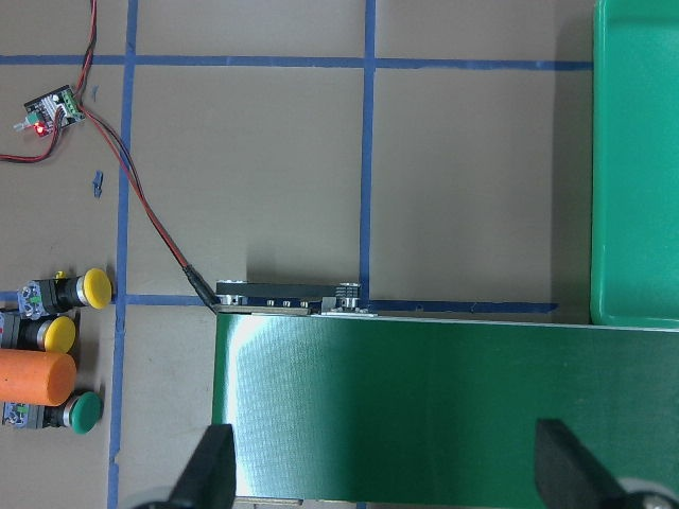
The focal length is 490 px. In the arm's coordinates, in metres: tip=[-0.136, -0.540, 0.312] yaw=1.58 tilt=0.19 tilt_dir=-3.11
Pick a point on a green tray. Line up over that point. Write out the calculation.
Green tray: pixel (634, 228)
Where the gripper would land: (362, 349)
Error right in the picture ~ 0.269 m
Error up in the picture ~ 0.105 m
Picture right, in the arm's axes = (cos(yaw), sin(yaw)) = (cos(1.58), sin(1.58)) = (-0.009, 1.000)
Picture up, in the arm's axes = (-sin(yaw), cos(yaw)) = (-1.000, -0.009)
Move = error right * picture right + error up * picture up = 0.269 * (-0.009, 1.000) + 0.105 * (-1.000, -0.009) = (-0.107, 0.268) m
Target = tip + move = (-0.136, -0.540) + (-0.107, 0.268) = (-0.243, -0.272) m
Distance to move = sqrt((-0.107)**2 + 0.268**2) = 0.289 m
Lined up to begin with (within 0.02 m)? 0.289 >= 0.02, so no
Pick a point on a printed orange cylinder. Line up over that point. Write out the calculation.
Printed orange cylinder: pixel (34, 376)
Where the gripper would land: (362, 349)
Error right in the picture ~ -0.281 m
Error up in the picture ~ -0.019 m
Picture right, in the arm's axes = (cos(yaw), sin(yaw)) = (cos(1.58), sin(1.58)) = (-0.009, 1.000)
Picture up, in the arm's axes = (-sin(yaw), cos(yaw)) = (-1.000, -0.009)
Move = error right * picture right + error up * picture up = -0.281 * (-0.009, 1.000) + (-0.019) * (-1.000, -0.009) = (0.022, -0.281) m
Target = tip + move = (-0.136, -0.540) + (0.022, -0.281) = (-0.114, -0.821) m
Distance to move = sqrt(0.022**2 + (-0.281)**2) = 0.282 m
Lined up to begin with (within 0.02 m)? 0.282 >= 0.02, so no
